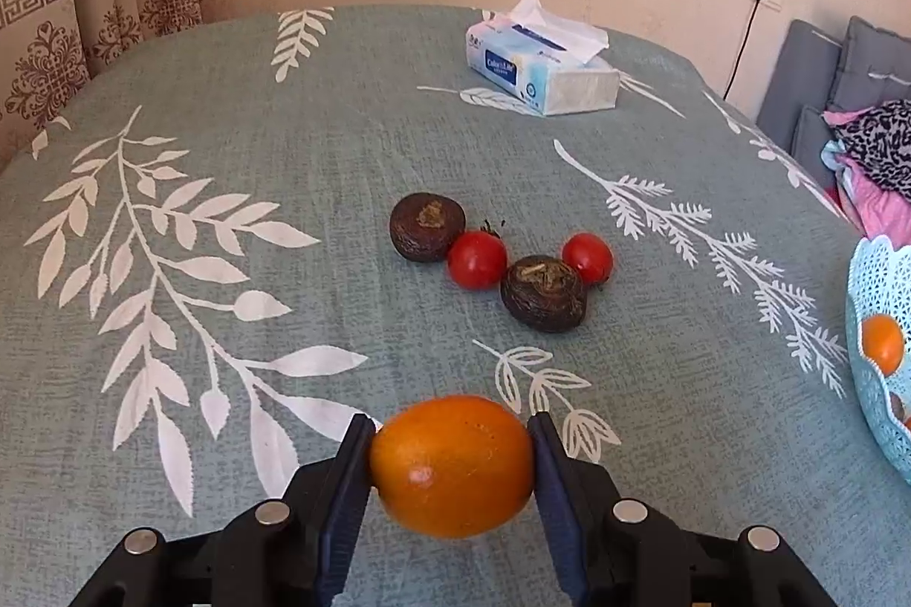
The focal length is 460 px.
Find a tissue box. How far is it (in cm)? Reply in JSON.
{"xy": [531, 67], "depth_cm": 32.8}
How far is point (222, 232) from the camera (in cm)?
23.1
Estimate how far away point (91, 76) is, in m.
0.40
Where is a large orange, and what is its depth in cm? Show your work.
Pixel: (449, 463)
Opposite edges: (371, 478), (532, 455)
Apparent span = sqrt((532 - 371)**2 + (478 - 455)**2) = 163 px
Real span ~ 3.8 cm
Distance = focal length * real span / apparent span = 460 * 3.8 / 163 = 10.7 cm
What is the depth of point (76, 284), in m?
0.19
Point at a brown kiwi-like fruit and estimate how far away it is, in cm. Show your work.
Pixel: (424, 221)
Opposite edges: (389, 227), (464, 227)
Apparent span = 464 - 389 = 75 px
Real span ~ 3.7 cm
Distance = focal length * real span / apparent span = 460 * 3.7 / 75 = 22.7 cm
